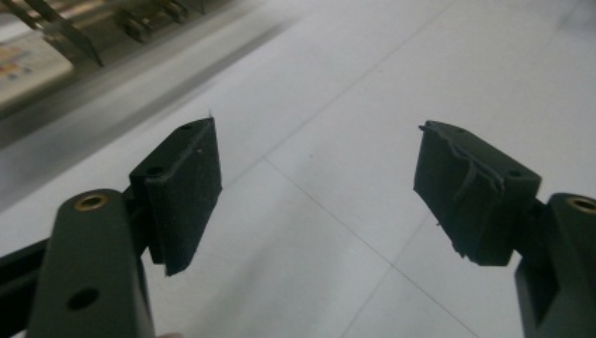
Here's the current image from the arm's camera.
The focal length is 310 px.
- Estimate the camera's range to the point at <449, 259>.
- about 15.7 cm
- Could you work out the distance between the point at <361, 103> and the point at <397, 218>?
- about 8.6 cm
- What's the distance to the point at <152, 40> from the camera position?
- about 23.3 cm
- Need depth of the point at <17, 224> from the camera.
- about 14.9 cm
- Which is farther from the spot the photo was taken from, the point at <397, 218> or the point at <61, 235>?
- the point at <397, 218>
